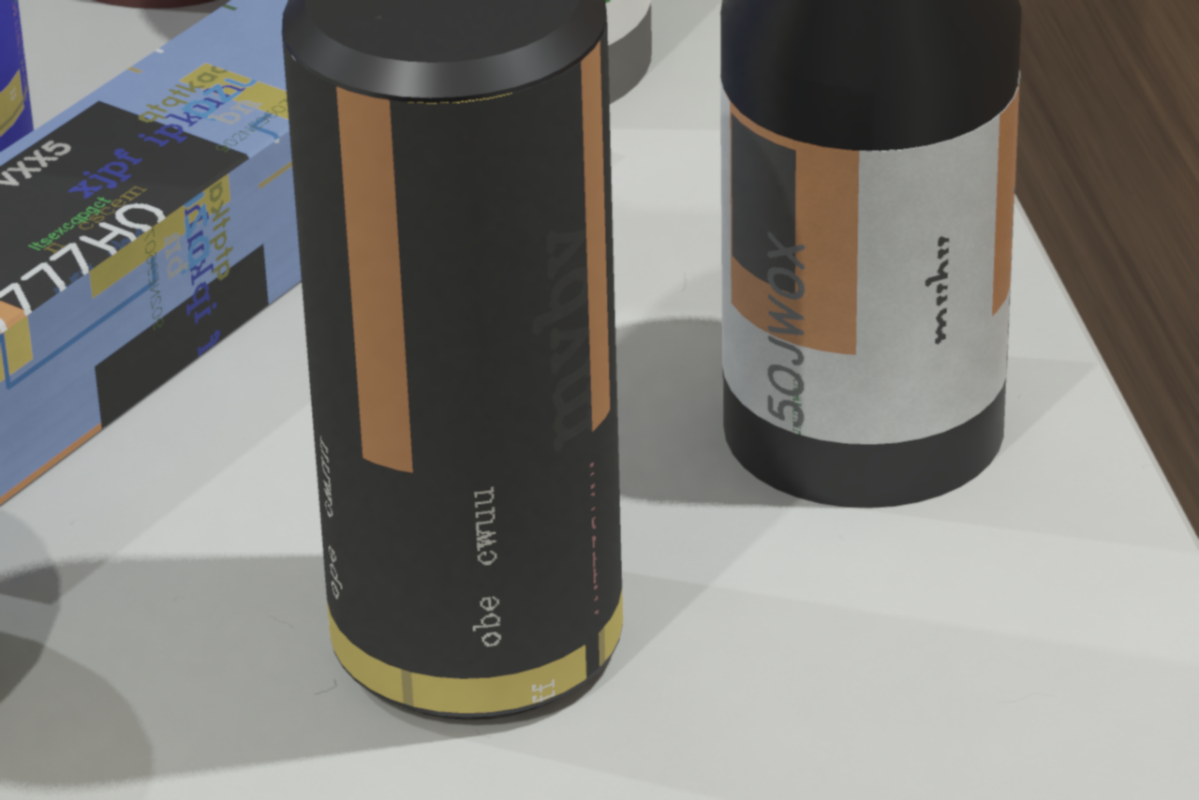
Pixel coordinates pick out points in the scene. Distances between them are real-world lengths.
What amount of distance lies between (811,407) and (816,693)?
0.201 ft

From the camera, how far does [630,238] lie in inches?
32.97

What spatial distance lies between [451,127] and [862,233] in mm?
114

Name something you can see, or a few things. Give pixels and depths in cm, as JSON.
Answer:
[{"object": "can", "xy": [460, 342], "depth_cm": 65.9}]

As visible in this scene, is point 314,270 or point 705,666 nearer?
point 314,270

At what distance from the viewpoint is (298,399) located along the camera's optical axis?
792mm

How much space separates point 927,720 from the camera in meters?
0.707

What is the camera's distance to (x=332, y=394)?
67.8cm

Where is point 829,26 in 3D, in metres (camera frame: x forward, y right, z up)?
(0.706, 0.040, 0.066)

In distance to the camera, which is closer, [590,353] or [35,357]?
[590,353]

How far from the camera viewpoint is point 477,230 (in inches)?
25.46

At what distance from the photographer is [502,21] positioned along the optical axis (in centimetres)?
64.3

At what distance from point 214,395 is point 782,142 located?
0.140 m

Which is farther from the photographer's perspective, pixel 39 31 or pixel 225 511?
pixel 39 31

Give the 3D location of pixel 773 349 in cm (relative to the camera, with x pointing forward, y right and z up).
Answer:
(74.6, 3.2, 0.9)

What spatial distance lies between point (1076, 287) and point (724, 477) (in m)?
0.757

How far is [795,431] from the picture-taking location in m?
0.753

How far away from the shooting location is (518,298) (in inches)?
25.84
